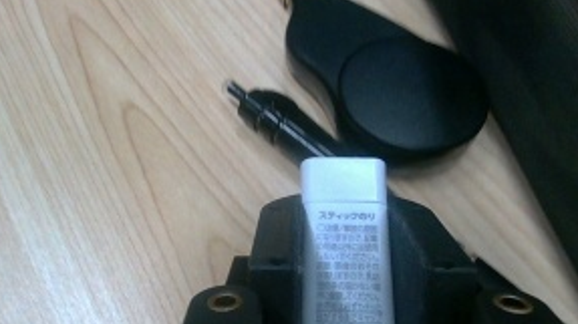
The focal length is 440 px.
In this image, is the black teardrop-shaped case near (399, 89) narrower than 6 in?
Yes

